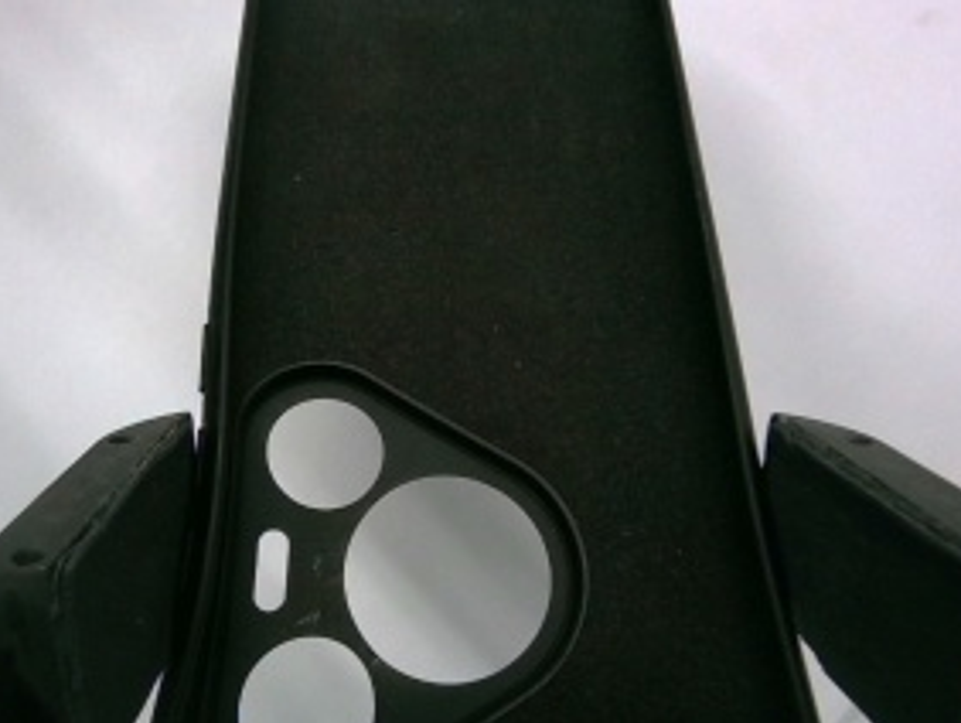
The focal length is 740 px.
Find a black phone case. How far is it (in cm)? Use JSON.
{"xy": [468, 260], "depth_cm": 10.4}
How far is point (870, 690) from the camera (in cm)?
7.4
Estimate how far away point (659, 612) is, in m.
0.085
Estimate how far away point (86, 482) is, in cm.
7.1
